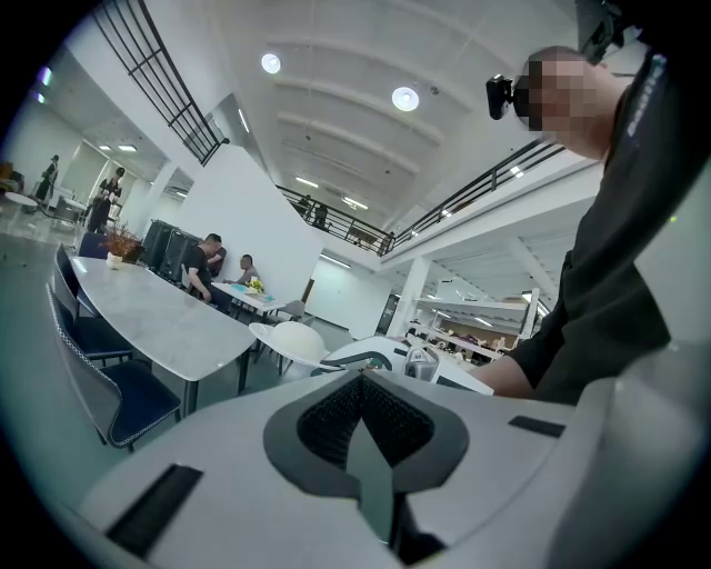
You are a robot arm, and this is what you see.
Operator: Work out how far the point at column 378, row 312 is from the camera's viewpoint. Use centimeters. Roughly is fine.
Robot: roughly 572 centimeters
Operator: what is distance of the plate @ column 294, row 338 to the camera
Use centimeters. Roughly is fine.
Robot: roughly 22 centimeters
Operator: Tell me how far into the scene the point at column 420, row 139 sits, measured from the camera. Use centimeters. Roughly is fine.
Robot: roughly 369 centimeters
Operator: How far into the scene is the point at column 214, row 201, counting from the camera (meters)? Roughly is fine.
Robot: roughly 2.96 meters
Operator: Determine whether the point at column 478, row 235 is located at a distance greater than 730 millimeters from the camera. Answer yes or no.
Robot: yes
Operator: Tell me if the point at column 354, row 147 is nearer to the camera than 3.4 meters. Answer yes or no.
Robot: no
